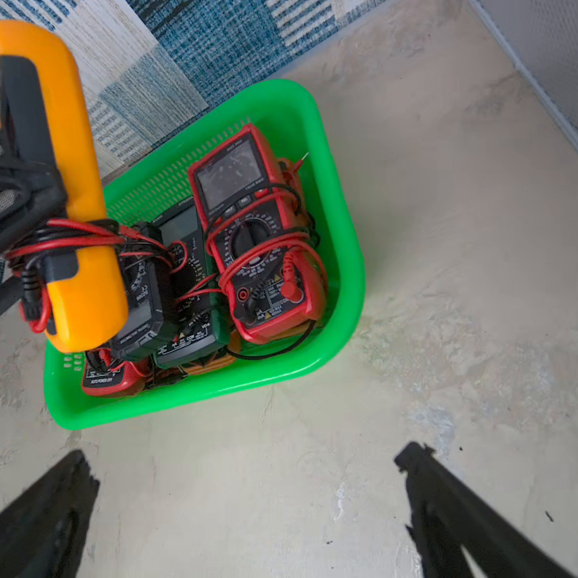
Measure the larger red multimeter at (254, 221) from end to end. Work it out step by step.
Physical size ≈ 17.3 cm
Edge pixels: (231, 138), (287, 334)
Apparent size = √((287 - 231)² + (334 - 138)²) = 204 px
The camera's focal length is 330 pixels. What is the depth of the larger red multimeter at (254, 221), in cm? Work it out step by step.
Depth = focal length · physical size / apparent size = 330 · 17.3 / 204 = 28.0 cm
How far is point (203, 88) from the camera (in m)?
0.50
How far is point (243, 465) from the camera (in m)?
0.34
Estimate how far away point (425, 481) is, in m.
0.09
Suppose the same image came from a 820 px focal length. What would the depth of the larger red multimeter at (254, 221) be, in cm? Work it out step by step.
Depth = focal length · physical size / apparent size = 820 · 17.3 / 204 = 69.5 cm
